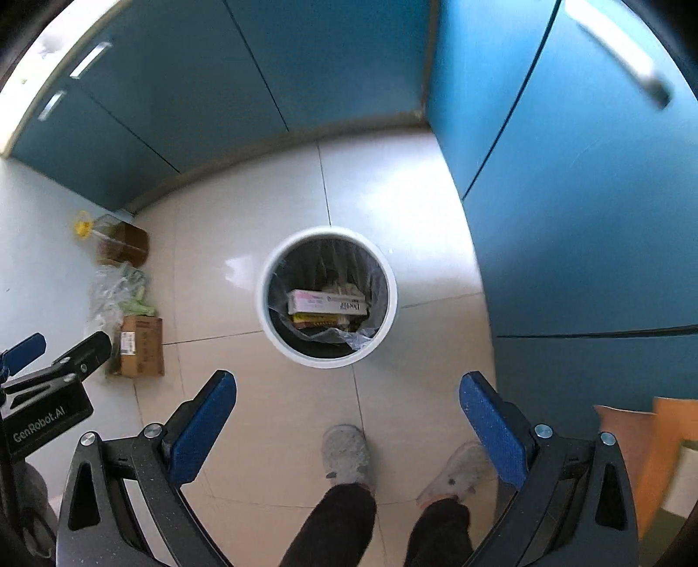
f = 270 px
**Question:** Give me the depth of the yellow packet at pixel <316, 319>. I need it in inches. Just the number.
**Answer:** 22.9

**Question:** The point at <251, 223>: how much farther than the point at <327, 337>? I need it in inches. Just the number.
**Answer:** 10.0

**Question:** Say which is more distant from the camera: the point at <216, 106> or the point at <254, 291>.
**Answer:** point at <254, 291>

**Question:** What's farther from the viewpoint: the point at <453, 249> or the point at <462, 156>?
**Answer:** point at <453, 249>

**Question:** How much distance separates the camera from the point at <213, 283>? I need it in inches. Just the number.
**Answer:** 30.7

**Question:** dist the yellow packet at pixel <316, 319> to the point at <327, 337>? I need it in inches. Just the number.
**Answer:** 2.5

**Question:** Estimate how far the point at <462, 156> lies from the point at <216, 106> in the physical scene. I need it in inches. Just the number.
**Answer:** 24.9

